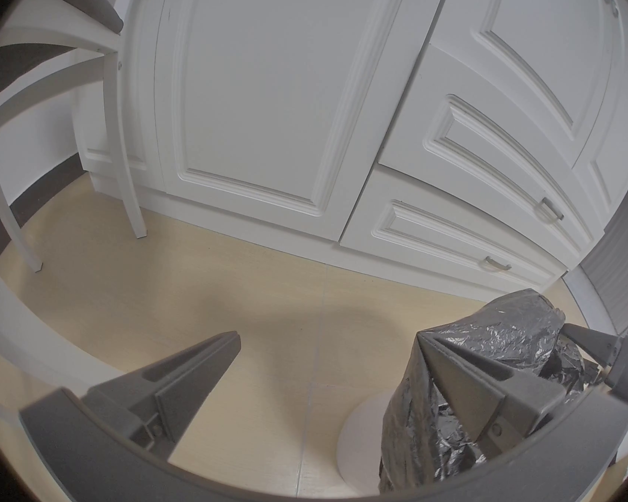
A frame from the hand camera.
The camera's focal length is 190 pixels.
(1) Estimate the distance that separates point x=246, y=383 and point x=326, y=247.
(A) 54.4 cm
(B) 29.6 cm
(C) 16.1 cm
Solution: (B)
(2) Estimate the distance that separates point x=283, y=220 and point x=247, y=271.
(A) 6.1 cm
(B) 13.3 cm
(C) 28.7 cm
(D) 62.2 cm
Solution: (B)
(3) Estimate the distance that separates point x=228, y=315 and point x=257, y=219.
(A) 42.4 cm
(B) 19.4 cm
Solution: (B)
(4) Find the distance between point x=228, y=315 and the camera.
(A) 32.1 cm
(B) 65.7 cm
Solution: (A)
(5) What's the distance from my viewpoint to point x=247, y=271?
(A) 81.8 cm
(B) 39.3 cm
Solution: (B)
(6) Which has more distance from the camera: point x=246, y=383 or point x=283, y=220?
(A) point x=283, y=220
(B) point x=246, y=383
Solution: (A)
